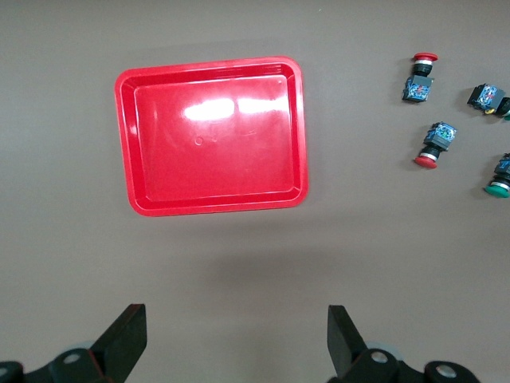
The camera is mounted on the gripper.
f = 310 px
the red tray width, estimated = 33 cm
